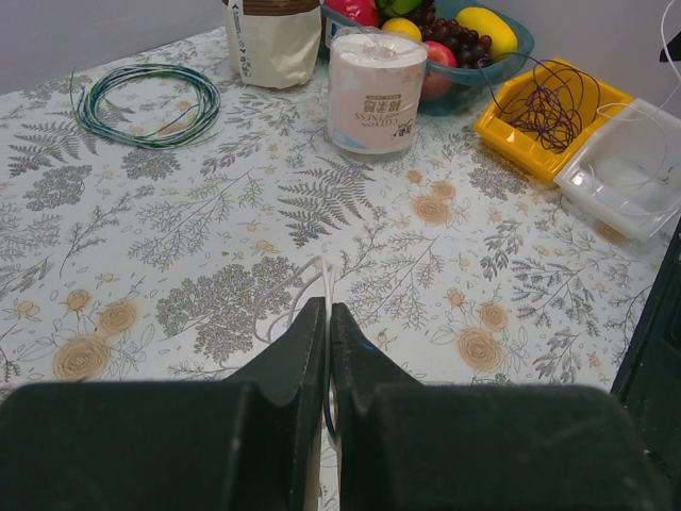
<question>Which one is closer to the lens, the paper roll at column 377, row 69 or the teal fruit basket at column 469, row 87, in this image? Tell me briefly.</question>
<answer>the paper roll</answer>
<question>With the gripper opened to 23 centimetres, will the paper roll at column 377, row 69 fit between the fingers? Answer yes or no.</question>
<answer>Yes.</answer>
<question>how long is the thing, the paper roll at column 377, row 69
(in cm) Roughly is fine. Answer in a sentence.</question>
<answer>I'd say 14 centimetres.</answer>
